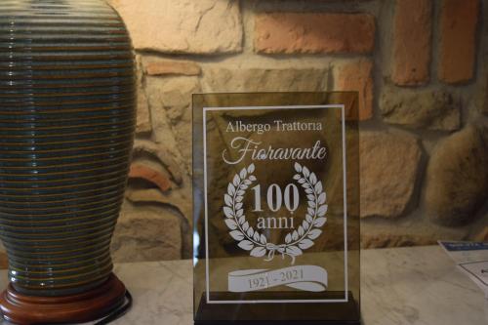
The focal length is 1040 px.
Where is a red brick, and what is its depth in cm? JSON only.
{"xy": [314, 32], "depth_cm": 208.0}
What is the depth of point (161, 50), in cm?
206.2
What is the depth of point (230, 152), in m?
1.683
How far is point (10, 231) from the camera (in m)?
1.719
